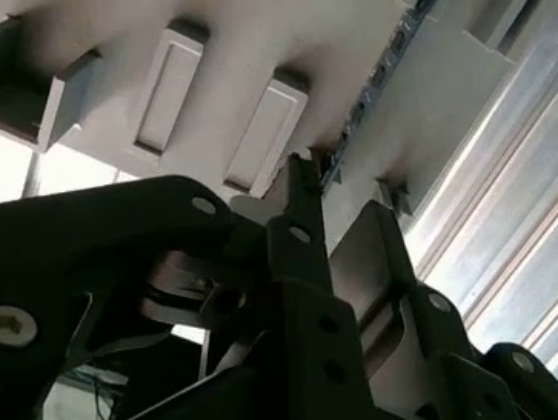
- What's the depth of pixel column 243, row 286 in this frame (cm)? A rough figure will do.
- 11 cm
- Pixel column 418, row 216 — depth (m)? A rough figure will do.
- 0.30 m
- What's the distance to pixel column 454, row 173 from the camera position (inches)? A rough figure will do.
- 11 in
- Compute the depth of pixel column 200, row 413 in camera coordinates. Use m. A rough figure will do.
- 0.08 m
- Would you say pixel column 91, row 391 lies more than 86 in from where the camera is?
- no
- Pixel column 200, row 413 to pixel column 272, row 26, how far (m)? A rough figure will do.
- 0.21 m
